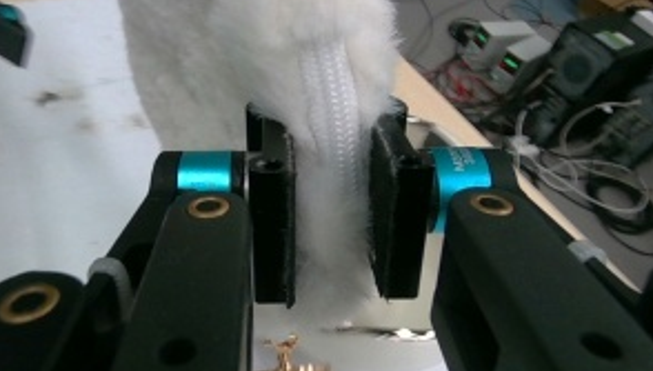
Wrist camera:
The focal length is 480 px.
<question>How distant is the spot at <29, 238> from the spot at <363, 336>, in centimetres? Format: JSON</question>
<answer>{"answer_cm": 20.9}</answer>
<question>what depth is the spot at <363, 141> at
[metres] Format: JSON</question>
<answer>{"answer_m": 0.105}</answer>
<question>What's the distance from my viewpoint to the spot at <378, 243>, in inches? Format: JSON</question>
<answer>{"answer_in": 4.0}</answer>
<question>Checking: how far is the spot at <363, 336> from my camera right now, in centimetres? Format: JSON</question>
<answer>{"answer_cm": 20.1}</answer>
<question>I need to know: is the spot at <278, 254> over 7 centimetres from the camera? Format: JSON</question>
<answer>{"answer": true}</answer>
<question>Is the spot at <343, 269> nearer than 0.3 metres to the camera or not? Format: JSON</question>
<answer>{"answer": true}</answer>
